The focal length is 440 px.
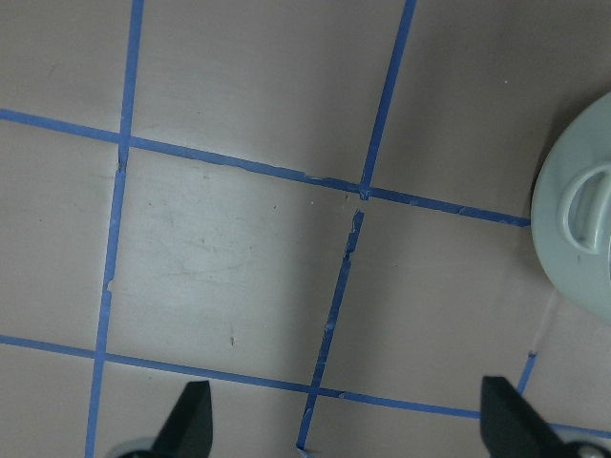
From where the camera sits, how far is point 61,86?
1.337 ft

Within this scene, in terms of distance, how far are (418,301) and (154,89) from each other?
0.344 metres

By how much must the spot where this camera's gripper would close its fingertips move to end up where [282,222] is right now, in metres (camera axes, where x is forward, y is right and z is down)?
(0.291, -0.039, -0.066)

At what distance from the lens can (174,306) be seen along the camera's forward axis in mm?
469

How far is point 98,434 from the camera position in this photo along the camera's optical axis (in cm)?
50.7

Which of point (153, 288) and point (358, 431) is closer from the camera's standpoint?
point (153, 288)

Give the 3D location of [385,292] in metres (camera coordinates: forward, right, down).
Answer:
(0.477, 0.083, 0.066)

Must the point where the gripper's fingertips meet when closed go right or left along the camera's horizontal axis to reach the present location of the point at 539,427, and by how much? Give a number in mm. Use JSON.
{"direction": "right", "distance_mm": 47}

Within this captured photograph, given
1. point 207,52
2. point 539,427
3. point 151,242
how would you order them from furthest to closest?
point 151,242, point 207,52, point 539,427

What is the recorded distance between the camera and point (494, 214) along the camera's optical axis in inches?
18.07

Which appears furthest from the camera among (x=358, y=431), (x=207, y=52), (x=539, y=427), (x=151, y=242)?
(x=358, y=431)

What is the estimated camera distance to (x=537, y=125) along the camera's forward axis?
437 mm

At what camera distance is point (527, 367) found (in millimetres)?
510

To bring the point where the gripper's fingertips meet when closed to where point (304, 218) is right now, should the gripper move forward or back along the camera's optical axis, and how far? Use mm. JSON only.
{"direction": "forward", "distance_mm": 291}

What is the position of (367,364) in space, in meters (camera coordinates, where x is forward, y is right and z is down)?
(0.499, 0.066, 0.151)

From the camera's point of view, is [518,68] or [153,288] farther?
[153,288]

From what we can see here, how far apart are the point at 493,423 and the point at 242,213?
1.127 feet

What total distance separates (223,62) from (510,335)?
0.419 m

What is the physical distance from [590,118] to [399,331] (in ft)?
0.907

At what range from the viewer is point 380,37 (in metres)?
0.409

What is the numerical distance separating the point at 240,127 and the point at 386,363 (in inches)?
11.87

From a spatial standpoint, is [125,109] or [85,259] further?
[85,259]

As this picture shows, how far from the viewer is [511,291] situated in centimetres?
48.3

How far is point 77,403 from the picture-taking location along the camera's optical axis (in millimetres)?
495

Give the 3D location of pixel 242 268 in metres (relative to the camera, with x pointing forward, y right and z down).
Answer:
(0.462, -0.069, 0.039)

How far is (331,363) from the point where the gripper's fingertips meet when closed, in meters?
0.349

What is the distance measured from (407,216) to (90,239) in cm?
32.3
